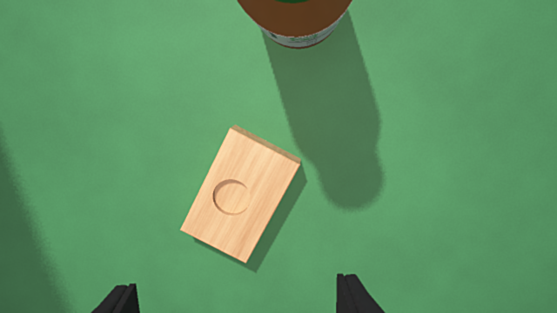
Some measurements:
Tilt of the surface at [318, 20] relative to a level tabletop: 67 degrees
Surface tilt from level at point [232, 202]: 0 degrees
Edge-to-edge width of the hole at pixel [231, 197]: 0.8 inches
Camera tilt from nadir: 13 degrees
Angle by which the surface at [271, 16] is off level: 67 degrees
